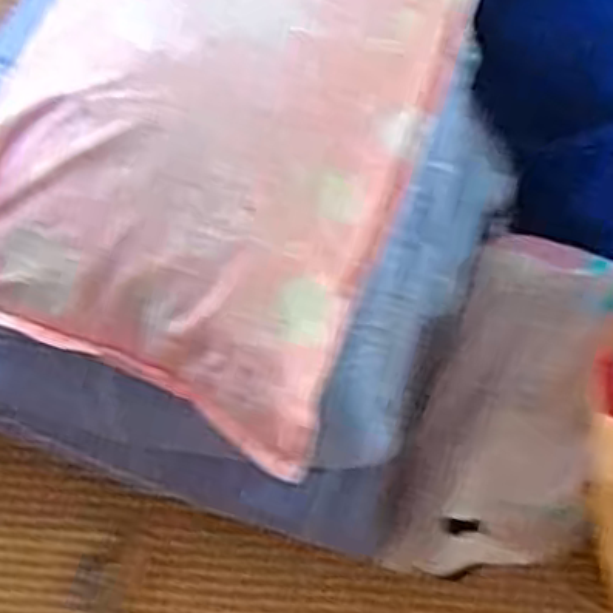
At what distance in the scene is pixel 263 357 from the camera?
0.751 m

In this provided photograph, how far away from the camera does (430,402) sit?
0.924 meters

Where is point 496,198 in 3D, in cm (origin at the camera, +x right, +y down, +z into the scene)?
(19.4, -11.0, 102.3)

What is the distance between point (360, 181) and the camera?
778mm

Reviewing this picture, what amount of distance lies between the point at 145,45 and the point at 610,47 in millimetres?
486

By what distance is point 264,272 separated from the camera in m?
0.750

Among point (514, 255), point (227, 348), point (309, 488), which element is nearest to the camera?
point (227, 348)

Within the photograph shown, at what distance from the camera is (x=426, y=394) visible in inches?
36.41

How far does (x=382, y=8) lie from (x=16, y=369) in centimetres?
43.8

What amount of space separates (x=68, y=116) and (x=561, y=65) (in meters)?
0.509

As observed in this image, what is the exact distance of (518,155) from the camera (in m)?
1.032

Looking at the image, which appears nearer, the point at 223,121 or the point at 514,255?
the point at 223,121

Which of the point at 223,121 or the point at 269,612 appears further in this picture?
the point at 269,612

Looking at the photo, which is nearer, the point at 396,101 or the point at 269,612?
the point at 396,101

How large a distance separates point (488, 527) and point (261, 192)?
1.229 ft

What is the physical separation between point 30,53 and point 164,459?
14.75 inches

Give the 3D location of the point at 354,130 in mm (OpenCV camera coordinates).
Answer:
(37, -136, 771)

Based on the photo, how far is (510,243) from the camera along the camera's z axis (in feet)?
3.345

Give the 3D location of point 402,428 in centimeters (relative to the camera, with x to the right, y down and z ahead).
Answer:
(8.5, 11.0, 88.8)

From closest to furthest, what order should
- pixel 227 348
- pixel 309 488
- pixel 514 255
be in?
pixel 227 348 < pixel 309 488 < pixel 514 255

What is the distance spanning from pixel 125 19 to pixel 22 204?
6.67 inches

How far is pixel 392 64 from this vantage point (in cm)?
79.2

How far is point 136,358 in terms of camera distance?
783mm
